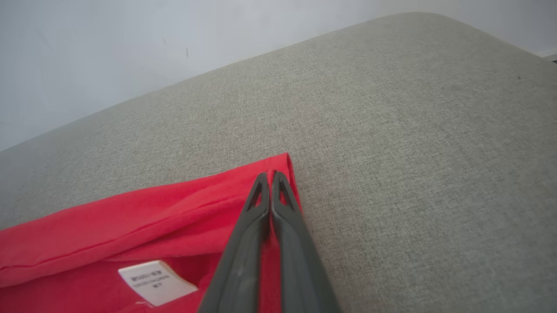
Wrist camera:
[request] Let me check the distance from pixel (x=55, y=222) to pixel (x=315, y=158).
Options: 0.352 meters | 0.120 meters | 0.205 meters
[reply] 0.205 meters
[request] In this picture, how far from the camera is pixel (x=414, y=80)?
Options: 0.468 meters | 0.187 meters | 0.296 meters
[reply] 0.187 meters
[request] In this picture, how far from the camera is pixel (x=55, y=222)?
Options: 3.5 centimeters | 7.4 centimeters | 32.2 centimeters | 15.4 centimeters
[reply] 15.4 centimeters
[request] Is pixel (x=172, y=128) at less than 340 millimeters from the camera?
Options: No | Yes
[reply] Yes
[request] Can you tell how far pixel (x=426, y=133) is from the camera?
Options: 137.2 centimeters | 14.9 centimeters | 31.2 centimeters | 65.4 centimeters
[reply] 14.9 centimeters
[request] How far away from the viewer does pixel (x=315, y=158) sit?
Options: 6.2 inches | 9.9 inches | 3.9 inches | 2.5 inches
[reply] 6.2 inches
